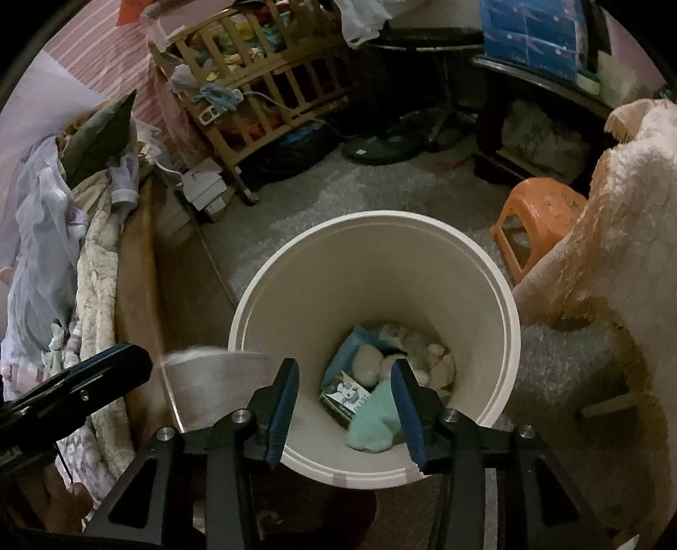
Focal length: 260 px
> Is the spot at x=310, y=131 nearer than 200 centimetres to the camera or not? (Y/N)
Y
> What distance is the blue wrapper @ x=351, y=351 from the camera at? Round it. Reply in plain English.
The depth of the blue wrapper @ x=351, y=351 is 42 centimetres.
> Quick one: depth of the orange plastic stool @ x=538, y=216? Round it. Reply in plain English.
The distance from the camera to the orange plastic stool @ x=538, y=216 is 41 centimetres.
> Looking at this photo, what's the depth of the small printed carton @ x=344, y=395? Round it. Reply in plain English.
The small printed carton @ x=344, y=395 is at a depth of 37 centimetres.
> How far would I have to move to get from the small printed carton @ x=344, y=395 to the spot at x=280, y=267 in a straight line? Round it. Reply in plain English.
The distance separating the small printed carton @ x=344, y=395 and the spot at x=280, y=267 is roughly 21 centimetres.
> How much more distant from the viewpoint is the spot at x=359, y=386 than the spot at x=280, y=267? Round it. Reply in plain English.
Depth-wise, the spot at x=359, y=386 exceeds the spot at x=280, y=267 by 9 centimetres.
> What depth does the camera see the spot at x=359, y=146 at? Round it. Reply in plain English.
The spot at x=359, y=146 lies at roughly 94 centimetres from the camera.
